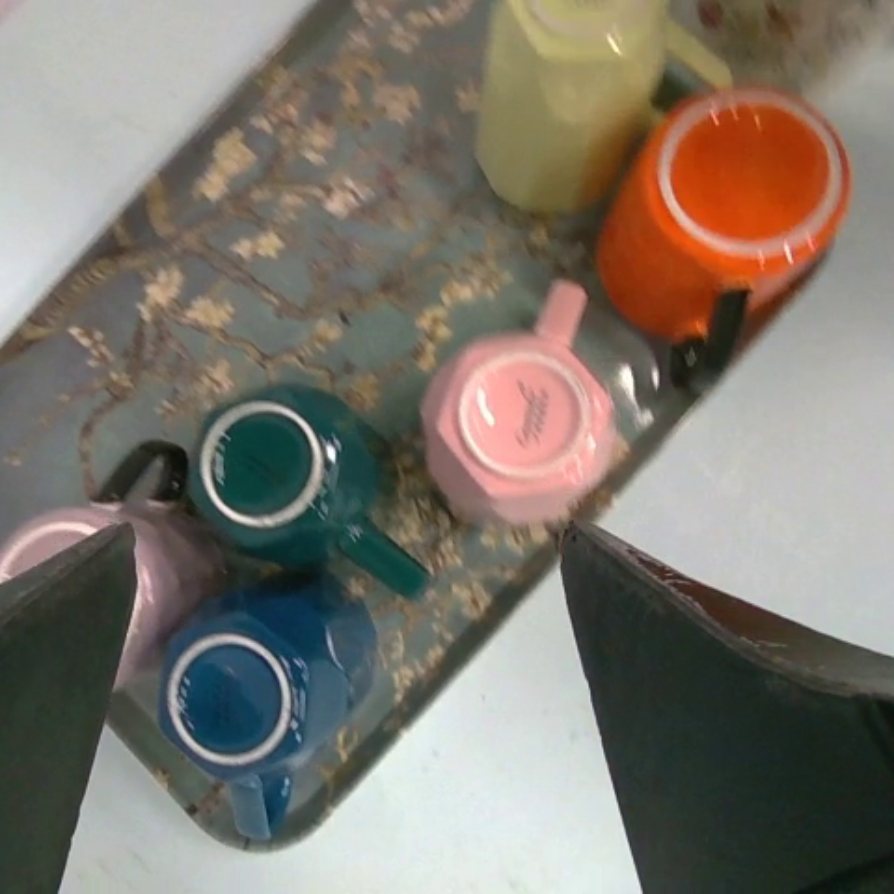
If the two objects switched spots, which would shift left in the camera's view, the handle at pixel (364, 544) or the orange mug at pixel (732, 196)?
(A) the orange mug (B) the handle
A

Poking the teal mug at pixel (289, 474) so it moves away from the image's vertical centre line: left or right side?
(A) right (B) left
A

Suppose the robot picks up the orange mug at pixel (732, 196), then the handle. Which way does its hand move between the picks, left or right?
(A) left (B) right
A

If a tool sweeps the pink mug at pixel (518, 418) leftward in the camera image, does the pink mug at pixel (518, 418) get closer to the blue mug at pixel (265, 675)?
(A) no (B) yes
B

Scanning the photo bottom row first and moving up, which gets encountered later, the orange mug at pixel (732, 196) or the handle?
(A) the orange mug (B) the handle
A

